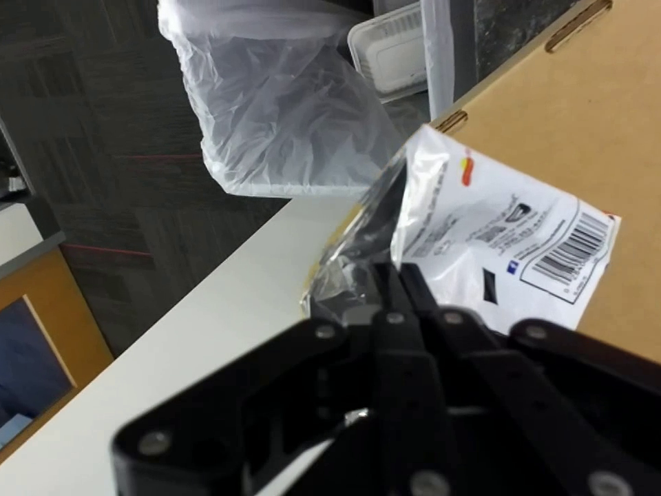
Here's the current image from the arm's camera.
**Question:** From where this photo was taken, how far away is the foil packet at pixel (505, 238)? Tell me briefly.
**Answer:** Roughly 177mm.

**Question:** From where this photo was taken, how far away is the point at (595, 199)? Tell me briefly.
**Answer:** Roughly 332mm.

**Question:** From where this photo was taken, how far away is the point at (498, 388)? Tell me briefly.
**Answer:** Roughly 96mm.

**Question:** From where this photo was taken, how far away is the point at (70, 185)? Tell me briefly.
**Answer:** Roughly 2308mm.

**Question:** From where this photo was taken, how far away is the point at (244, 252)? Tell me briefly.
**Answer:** Roughly 1139mm.

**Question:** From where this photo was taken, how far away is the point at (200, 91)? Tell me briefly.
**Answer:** Roughly 729mm.

